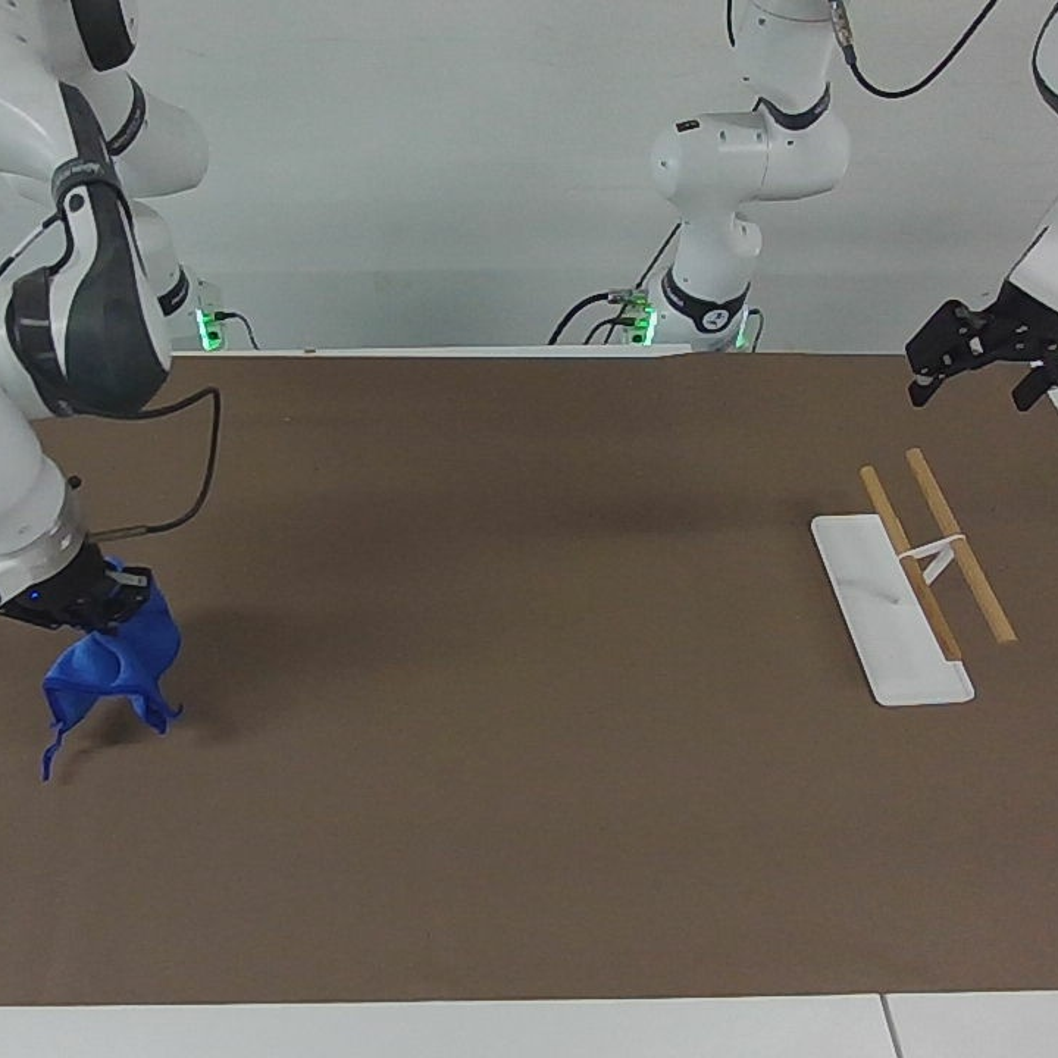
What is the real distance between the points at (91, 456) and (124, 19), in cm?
51.3
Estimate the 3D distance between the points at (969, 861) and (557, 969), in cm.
41.2
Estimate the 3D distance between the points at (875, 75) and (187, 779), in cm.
165.1
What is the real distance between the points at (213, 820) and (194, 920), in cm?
9.0
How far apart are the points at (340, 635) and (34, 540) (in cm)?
43.0
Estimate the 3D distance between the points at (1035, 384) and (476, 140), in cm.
116.9
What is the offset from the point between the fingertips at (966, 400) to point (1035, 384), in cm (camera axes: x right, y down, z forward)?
4.4, -1.0, -2.2
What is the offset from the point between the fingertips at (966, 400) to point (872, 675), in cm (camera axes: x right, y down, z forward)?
1.7, 26.7, 19.9
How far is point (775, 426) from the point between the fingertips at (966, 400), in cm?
40.6
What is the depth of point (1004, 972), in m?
0.805
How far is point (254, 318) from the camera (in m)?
1.971
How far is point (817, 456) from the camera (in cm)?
114.6
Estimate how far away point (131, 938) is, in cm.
80.7
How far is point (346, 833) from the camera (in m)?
0.864
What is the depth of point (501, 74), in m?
1.560
